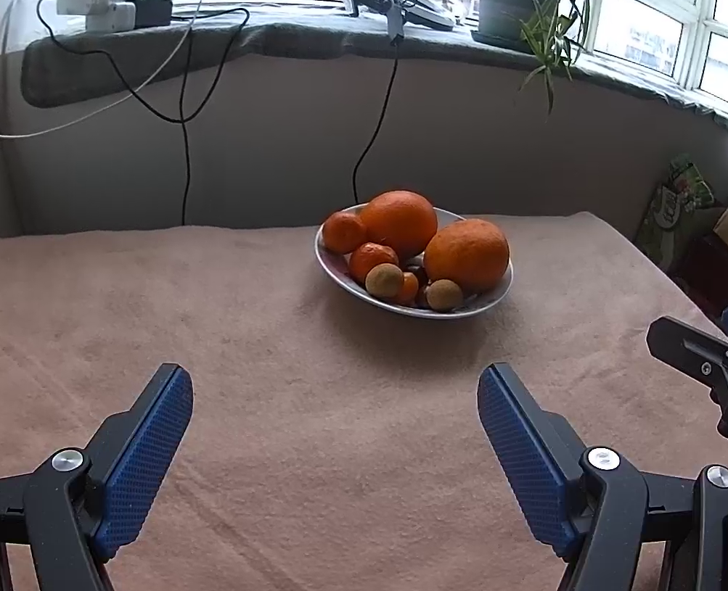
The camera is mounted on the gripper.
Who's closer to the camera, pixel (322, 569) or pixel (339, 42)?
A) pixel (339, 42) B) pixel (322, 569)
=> B
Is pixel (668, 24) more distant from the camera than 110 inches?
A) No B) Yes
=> A
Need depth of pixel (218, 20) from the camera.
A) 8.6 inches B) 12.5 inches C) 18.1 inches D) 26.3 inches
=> C
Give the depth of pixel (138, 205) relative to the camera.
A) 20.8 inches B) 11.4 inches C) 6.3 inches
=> A
